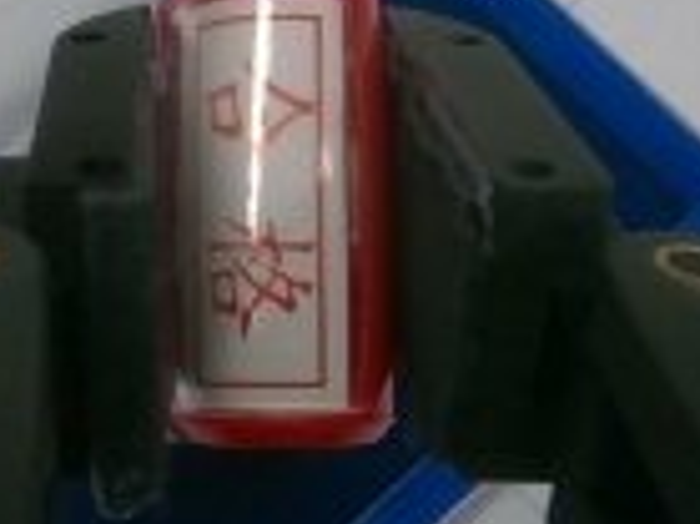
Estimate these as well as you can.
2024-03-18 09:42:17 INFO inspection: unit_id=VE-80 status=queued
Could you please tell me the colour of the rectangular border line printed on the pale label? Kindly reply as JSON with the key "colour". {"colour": "red"}
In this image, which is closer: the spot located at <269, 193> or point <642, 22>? the spot located at <269, 193>
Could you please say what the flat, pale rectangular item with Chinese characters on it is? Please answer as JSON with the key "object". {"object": "label"}
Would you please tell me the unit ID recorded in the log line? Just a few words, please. VE-80
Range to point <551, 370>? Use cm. 9.2cm
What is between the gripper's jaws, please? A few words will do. A red object with a white label
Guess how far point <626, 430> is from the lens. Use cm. 8.4cm
